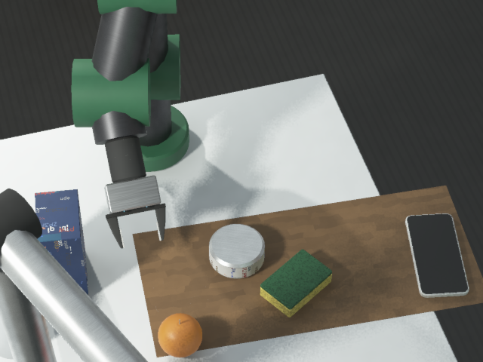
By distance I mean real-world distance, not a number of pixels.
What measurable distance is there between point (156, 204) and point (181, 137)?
0.242m

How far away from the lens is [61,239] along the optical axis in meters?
1.941

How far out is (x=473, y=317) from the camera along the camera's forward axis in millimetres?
2802

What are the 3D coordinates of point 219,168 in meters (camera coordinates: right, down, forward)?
(-0.035, -0.020, 2.229)

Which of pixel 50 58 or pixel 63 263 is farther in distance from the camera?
pixel 50 58

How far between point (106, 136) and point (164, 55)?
172 millimetres

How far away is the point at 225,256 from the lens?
2.069 metres

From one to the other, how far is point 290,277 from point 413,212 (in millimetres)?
250

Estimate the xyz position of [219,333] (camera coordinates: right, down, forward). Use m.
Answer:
(-0.032, 0.226, 2.021)

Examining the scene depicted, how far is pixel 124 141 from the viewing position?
78.37 inches

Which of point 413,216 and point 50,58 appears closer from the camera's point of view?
point 413,216

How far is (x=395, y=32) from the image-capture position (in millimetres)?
3342

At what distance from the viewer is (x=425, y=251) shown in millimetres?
2113

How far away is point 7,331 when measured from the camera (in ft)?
5.468

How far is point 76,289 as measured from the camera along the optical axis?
4.990ft

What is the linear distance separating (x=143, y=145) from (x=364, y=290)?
0.432 meters

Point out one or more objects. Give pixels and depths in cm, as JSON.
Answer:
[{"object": "sponge", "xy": [296, 283], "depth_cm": 204.8}, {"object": "can", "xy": [236, 251], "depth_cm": 207.5}]
